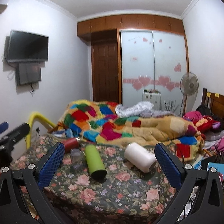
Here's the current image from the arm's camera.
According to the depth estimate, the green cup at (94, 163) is 0.376 m from the camera.
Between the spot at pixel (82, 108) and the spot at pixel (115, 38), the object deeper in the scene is the spot at pixel (115, 38).
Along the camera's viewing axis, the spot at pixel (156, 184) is 0.314 m out.
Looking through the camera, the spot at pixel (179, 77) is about 1.855 m away.
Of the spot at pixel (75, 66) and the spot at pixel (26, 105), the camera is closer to the spot at pixel (26, 105).
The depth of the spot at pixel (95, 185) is 0.335 m.
